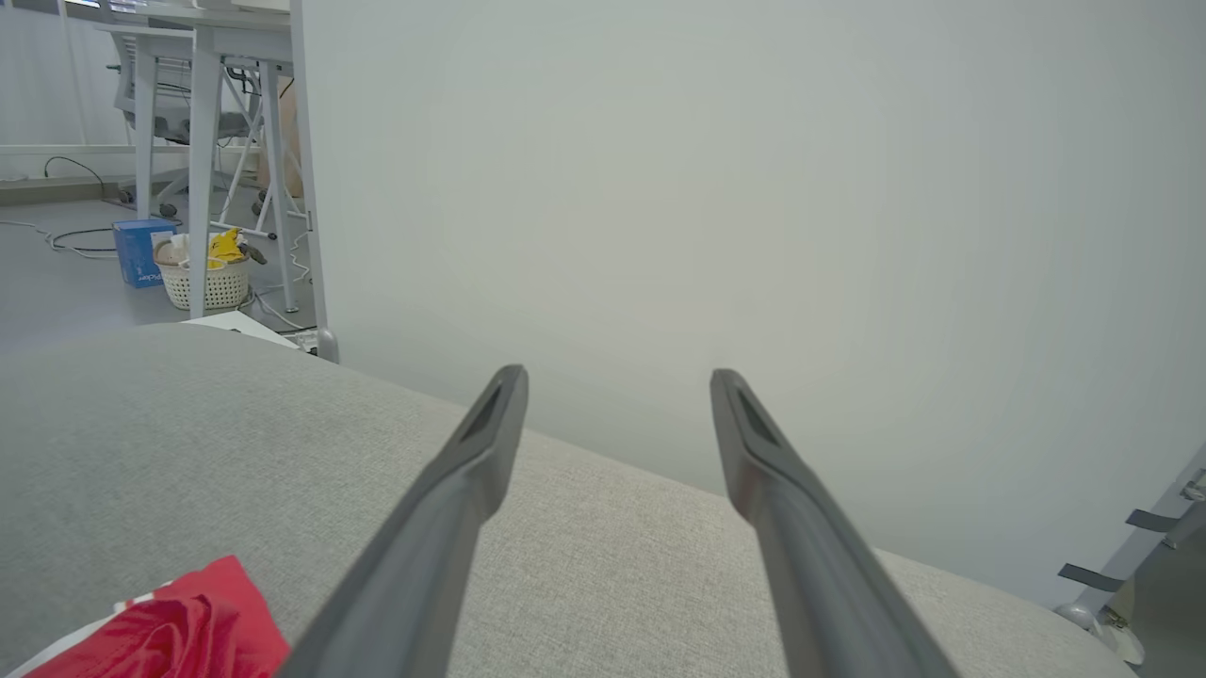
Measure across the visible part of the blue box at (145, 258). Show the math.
Physical size ≈ 22.6 cm
Edge pixels: (143, 219), (148, 286)
Apparent size = √((148 − 143)² + (286 − 219)²) = 67 px
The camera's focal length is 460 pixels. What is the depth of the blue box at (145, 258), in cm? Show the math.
Depth = focal length × physical size ÷ apparent size = 460 × 22.6 ÷ 67 = 155.2 cm
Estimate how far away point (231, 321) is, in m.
1.002
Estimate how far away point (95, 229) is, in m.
2.010
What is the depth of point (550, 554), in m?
0.322
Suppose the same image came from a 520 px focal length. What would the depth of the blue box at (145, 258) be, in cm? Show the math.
Depth = focal length × physical size ÷ apparent size = 520 × 22.6 ÷ 67 = 175.4 cm
